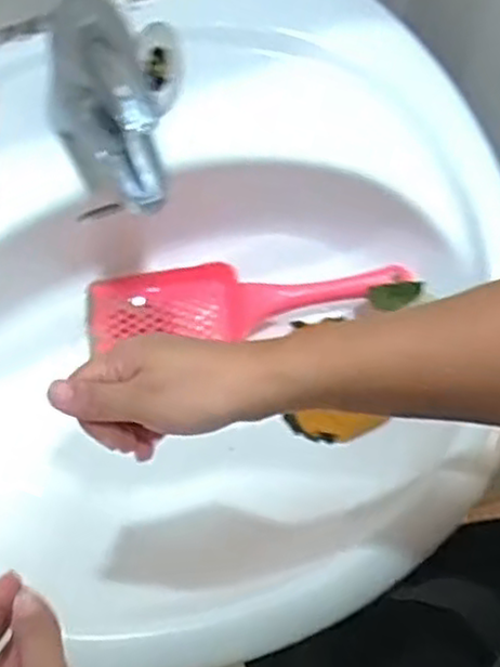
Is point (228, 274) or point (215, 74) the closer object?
point (215, 74)

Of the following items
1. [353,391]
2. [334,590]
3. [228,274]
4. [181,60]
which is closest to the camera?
[353,391]

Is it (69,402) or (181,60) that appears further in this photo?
(181,60)

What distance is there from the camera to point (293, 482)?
0.62m

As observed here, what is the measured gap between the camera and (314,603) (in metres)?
0.48

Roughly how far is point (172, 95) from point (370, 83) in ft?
0.49

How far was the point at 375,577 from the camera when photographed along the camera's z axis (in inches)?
19.31

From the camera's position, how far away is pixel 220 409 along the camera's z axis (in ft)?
1.32

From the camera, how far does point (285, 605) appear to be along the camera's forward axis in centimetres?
48.3

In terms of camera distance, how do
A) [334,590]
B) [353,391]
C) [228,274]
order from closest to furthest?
[353,391] < [334,590] < [228,274]

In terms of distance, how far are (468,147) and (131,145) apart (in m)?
0.27

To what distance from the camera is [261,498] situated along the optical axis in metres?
0.62

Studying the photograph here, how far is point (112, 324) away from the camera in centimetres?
67.0

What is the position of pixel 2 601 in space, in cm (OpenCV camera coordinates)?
(-12.2, 13.2, 37.9)

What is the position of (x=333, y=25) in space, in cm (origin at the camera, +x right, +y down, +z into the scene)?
(6.3, -23.4, 61.6)

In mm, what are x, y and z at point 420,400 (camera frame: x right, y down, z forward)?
(86, 34, 406)

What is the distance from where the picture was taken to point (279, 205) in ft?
2.11

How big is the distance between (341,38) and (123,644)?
458 mm

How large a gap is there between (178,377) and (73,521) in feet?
0.83

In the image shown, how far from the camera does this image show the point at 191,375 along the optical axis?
0.40 meters

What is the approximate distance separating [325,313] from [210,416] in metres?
0.28

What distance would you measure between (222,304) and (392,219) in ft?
0.50
